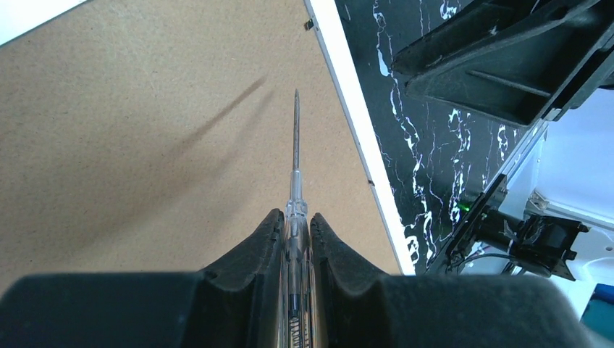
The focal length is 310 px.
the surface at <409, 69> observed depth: 22.1 centimetres
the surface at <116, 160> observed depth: 14.2 centimetres
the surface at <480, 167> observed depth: 49.5 centimetres
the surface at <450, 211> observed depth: 47.0 centimetres
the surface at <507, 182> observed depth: 61.1 centimetres
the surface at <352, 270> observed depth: 7.7 centimetres
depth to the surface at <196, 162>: 16.8 centimetres
